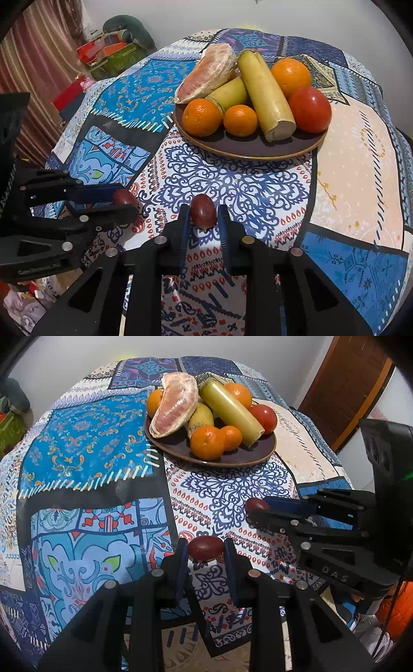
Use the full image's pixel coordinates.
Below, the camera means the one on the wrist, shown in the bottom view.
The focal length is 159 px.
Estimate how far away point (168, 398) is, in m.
0.16
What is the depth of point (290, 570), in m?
0.13
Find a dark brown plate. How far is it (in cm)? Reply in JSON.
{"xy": [232, 463], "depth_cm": 16.8}
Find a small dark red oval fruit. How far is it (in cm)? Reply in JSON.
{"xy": [205, 549], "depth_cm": 11.1}
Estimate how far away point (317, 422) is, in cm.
143.8
